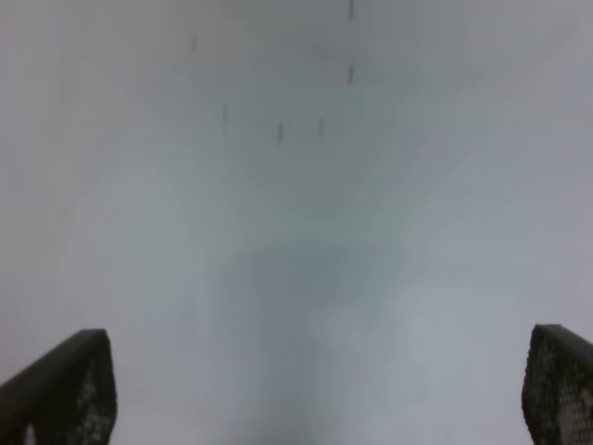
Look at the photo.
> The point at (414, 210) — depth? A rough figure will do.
30 cm
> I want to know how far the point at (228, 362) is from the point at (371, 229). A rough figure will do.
11 cm
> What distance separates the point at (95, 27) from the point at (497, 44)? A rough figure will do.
19 cm
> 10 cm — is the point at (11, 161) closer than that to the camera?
nope
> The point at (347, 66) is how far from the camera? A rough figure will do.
28 cm
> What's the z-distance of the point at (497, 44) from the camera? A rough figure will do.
28 cm
